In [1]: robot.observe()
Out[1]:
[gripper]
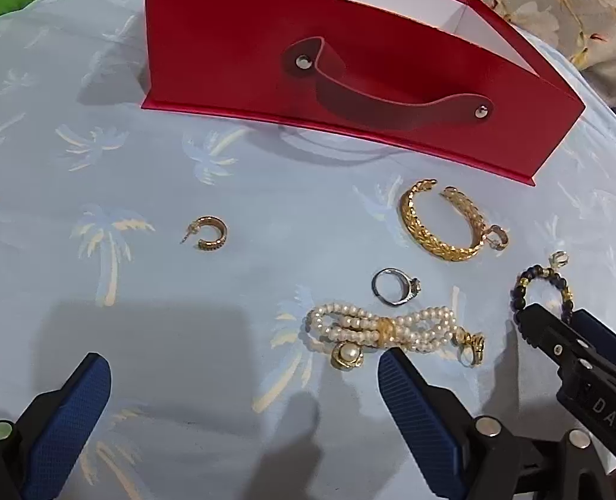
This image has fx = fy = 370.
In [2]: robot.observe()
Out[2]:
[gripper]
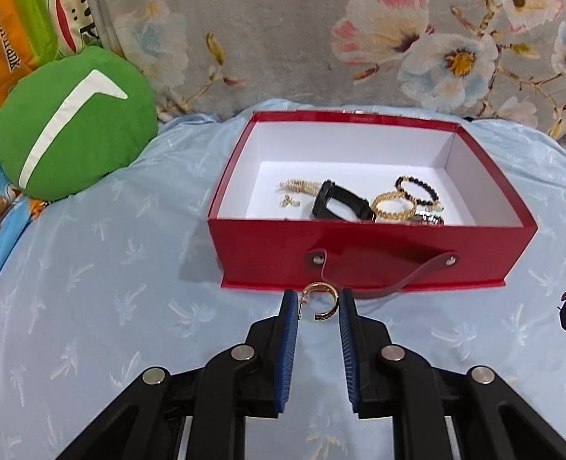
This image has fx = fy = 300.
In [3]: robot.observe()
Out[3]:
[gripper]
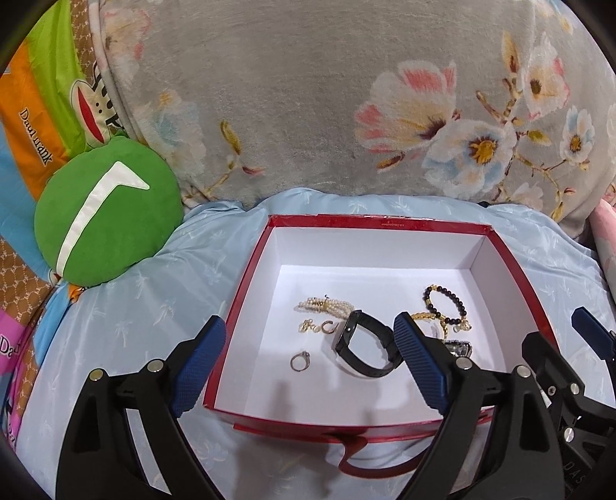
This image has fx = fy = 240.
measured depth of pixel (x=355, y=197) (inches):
17
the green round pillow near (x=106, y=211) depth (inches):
13
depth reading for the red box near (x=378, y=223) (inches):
12
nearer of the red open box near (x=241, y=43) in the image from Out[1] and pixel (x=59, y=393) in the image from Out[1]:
pixel (x=59, y=393) in the image from Out[1]
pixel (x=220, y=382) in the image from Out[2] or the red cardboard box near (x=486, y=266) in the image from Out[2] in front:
pixel (x=220, y=382) in the image from Out[2]
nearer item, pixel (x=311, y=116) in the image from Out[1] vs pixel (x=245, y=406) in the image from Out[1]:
pixel (x=245, y=406) in the image from Out[1]
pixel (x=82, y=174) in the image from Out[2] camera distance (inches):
18
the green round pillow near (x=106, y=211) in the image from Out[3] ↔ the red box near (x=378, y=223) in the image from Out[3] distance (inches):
19
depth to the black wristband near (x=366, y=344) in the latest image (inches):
10
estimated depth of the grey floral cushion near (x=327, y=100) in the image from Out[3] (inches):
12
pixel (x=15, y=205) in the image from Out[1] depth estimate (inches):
6
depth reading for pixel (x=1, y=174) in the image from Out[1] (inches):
6
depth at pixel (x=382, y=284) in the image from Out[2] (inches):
11
